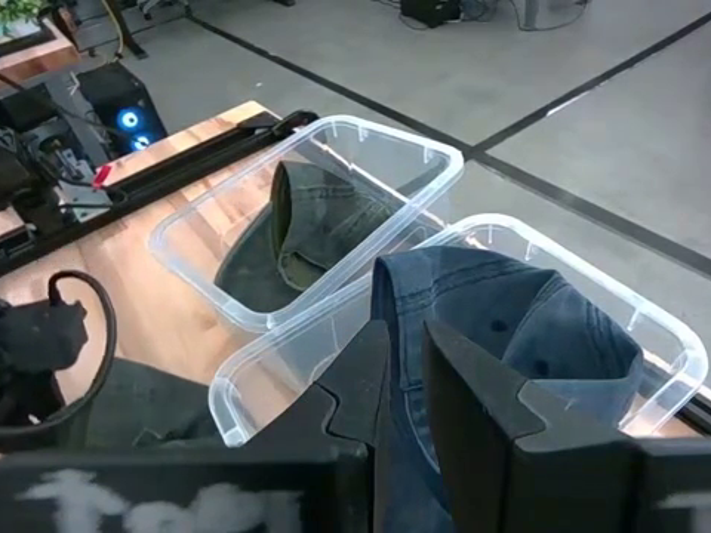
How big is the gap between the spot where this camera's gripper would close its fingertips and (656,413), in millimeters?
208

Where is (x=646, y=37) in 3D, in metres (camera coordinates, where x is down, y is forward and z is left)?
(-1.355, 2.790, -1.723)

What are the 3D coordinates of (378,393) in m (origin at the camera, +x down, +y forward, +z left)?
(0.019, 0.072, -0.003)

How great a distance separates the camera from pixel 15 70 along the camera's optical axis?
1.378 meters

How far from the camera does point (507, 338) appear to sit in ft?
1.078

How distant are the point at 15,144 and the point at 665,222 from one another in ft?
6.290

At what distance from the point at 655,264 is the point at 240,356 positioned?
5.497 ft

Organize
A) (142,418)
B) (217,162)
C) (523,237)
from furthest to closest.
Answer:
(217,162), (142,418), (523,237)

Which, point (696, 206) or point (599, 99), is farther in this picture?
point (599, 99)

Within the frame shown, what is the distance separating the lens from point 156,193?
73.5 centimetres

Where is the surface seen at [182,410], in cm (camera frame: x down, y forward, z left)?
(13.1, 43.9, 15.6)

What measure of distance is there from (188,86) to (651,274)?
295.1cm

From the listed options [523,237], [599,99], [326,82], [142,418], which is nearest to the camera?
[523,237]

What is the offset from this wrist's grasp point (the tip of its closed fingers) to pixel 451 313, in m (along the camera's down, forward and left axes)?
(0.015, 0.239, -0.056)

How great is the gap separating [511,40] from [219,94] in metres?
1.888

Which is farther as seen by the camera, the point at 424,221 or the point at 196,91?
the point at 196,91

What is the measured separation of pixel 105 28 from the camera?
13.712 ft

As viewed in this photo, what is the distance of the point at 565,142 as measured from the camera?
2.158m

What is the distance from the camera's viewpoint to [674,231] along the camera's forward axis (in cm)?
168.2

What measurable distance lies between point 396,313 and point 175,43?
14.227ft

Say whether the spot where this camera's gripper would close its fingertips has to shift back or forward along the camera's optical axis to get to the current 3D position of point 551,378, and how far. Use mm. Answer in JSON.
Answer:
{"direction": "forward", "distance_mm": 166}

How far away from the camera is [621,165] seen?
6.519 ft

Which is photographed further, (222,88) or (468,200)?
(222,88)

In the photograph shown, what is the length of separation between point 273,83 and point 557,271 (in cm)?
309.0

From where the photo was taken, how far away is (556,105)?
2.396m

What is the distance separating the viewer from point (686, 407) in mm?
367

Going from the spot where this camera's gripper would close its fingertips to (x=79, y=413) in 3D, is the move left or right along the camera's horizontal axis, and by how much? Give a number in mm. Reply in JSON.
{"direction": "left", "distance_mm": 236}
